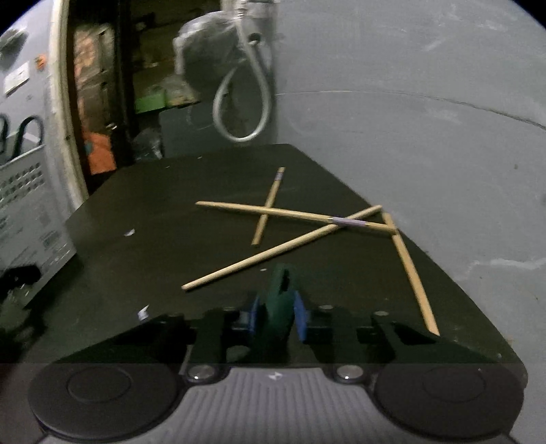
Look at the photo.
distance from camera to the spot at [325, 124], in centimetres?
42.2 centimetres
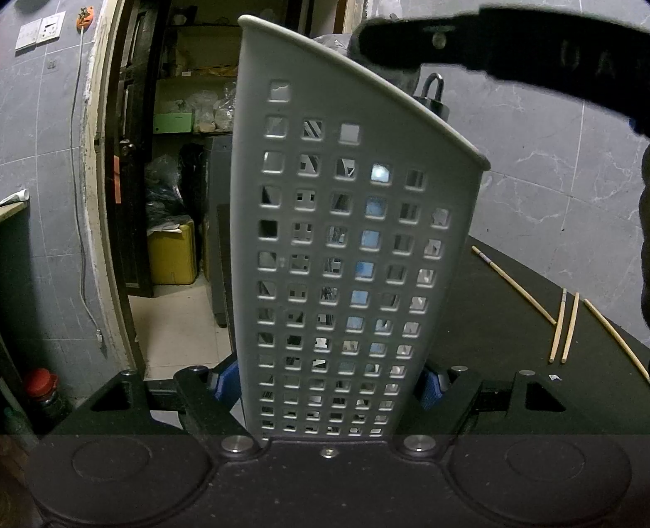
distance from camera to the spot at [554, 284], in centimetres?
40.5 centimetres
